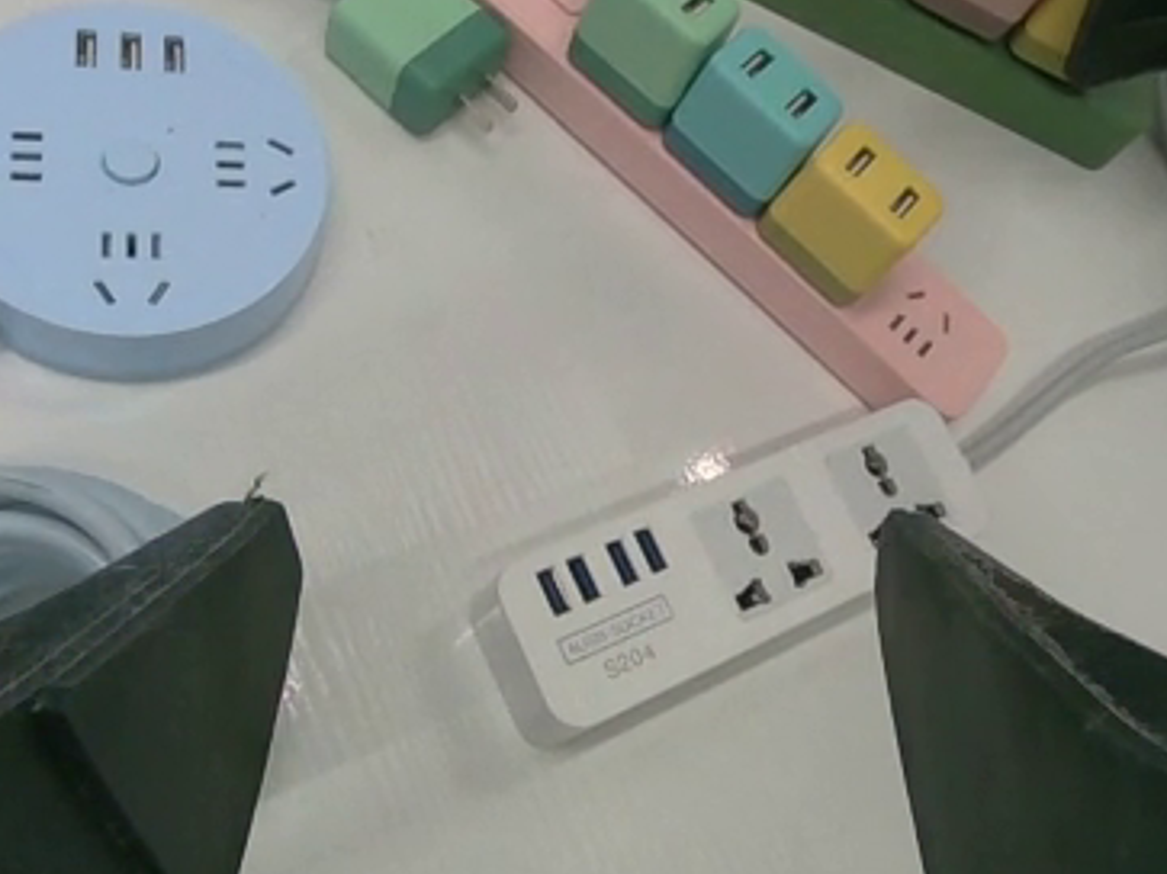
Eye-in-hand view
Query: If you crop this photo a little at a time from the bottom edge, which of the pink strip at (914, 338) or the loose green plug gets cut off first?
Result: the pink strip
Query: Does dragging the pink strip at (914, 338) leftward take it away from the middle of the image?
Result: no
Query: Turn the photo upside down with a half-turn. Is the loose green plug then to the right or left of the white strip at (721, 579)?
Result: right
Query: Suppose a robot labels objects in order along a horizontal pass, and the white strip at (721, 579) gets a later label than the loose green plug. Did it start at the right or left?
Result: left
